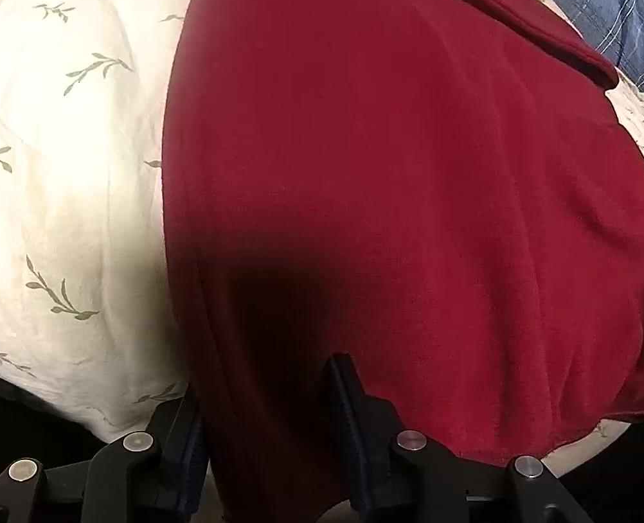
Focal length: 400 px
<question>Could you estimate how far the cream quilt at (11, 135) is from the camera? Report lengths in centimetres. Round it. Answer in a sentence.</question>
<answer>The depth of the cream quilt at (11, 135) is 8 centimetres.</answer>
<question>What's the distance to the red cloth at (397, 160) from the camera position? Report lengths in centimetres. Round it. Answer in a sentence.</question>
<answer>The estimated depth of the red cloth at (397, 160) from the camera is 14 centimetres.</answer>
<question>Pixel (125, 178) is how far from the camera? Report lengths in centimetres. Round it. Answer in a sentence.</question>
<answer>In this image, the depth of pixel (125, 178) is roughly 10 centimetres.</answer>
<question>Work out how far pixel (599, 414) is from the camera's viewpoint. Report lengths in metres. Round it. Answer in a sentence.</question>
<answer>Relative to the camera, pixel (599, 414) sits at a depth of 0.15 metres.</answer>
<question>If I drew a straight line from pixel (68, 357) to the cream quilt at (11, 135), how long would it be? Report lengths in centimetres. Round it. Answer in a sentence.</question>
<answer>Pixel (68, 357) and the cream quilt at (11, 135) sit about 7 centimetres from each other.</answer>
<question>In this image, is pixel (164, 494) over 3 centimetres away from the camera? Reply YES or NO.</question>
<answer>YES</answer>
